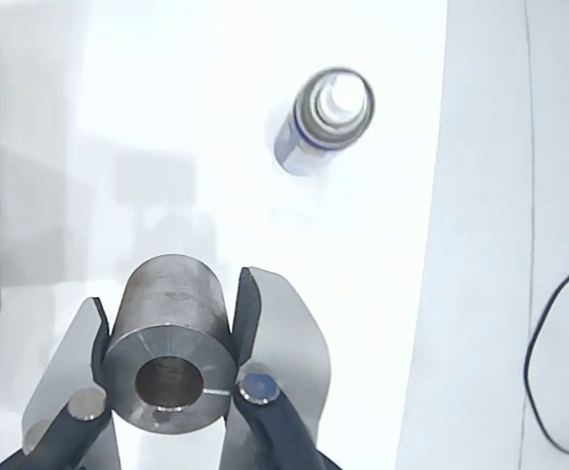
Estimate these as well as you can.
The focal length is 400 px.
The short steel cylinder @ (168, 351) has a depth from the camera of 0.098 metres.
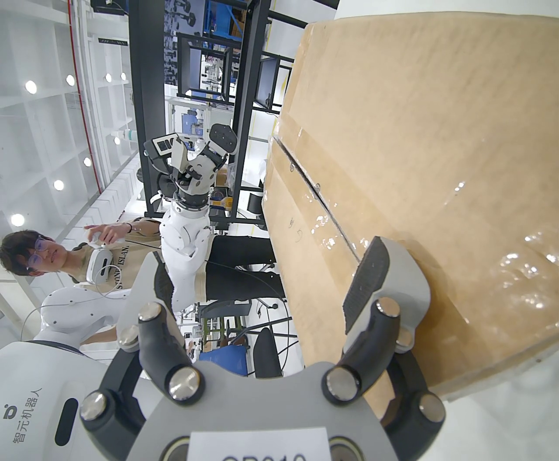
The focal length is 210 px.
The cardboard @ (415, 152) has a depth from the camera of 0.090 metres.
